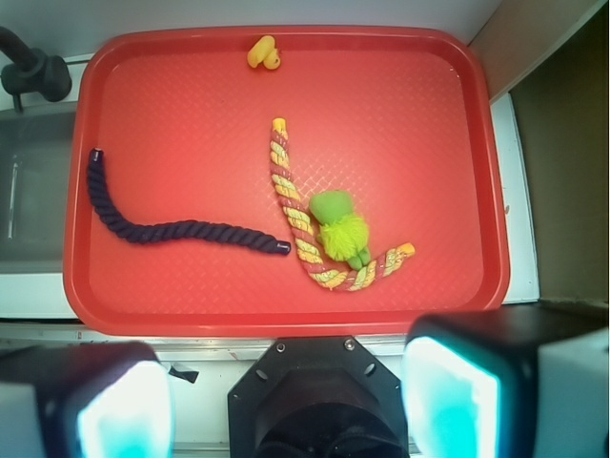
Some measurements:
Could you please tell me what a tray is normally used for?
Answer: A tray is normally used for carrying or holding items together.
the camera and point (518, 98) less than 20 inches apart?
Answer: yes
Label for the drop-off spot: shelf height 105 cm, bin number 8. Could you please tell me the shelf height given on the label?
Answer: The shelf height on the label is 105 cm.
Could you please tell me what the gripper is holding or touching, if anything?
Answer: The gripper isn't holding or touching anything.
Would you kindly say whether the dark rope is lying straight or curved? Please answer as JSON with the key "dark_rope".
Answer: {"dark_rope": "curved"}
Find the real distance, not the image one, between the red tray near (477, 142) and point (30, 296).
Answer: approx. 17.8 inches
